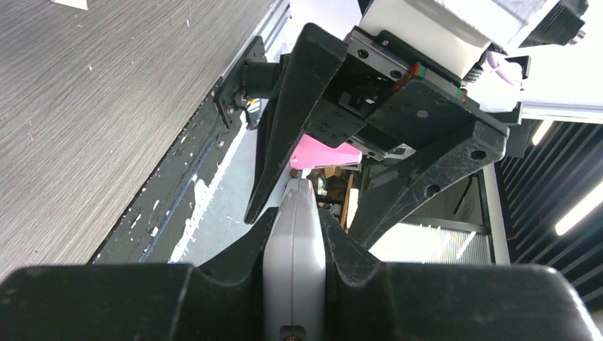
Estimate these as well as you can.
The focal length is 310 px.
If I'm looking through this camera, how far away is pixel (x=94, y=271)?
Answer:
That's 3.4 cm.
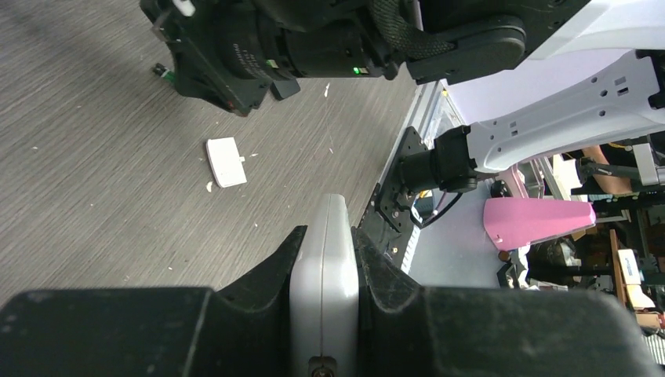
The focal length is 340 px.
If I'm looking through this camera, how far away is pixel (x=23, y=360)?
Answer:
That's 3.0 cm.
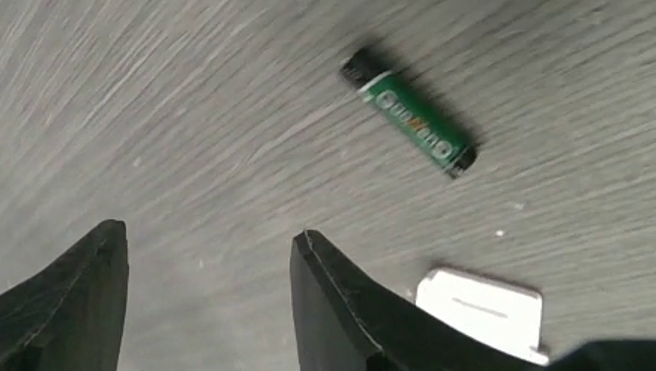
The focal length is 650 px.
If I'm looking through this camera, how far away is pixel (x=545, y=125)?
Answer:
That's 17.0 cm.
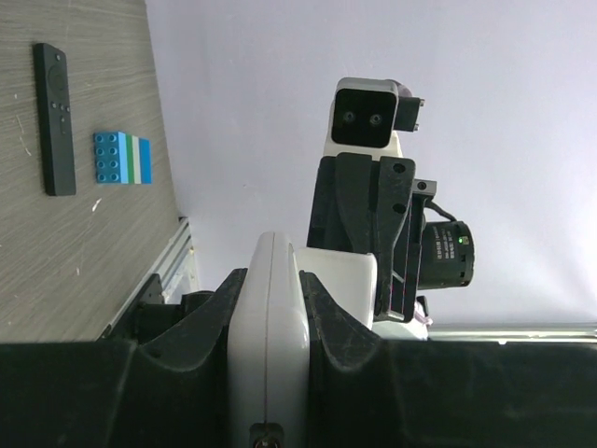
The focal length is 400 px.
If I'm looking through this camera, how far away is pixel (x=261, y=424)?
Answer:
That's 7.5 cm.
